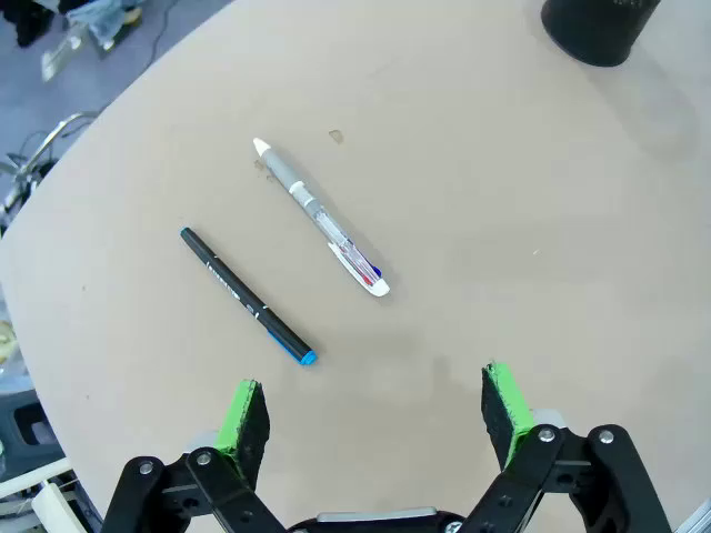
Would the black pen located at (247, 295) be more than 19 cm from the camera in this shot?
yes
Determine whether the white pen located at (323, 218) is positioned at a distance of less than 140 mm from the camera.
no
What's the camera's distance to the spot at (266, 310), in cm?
~25.5 cm
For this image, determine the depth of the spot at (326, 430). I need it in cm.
~24.7 cm
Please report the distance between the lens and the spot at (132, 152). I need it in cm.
~30.0 cm
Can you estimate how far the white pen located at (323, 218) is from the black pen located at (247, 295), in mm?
~72 mm
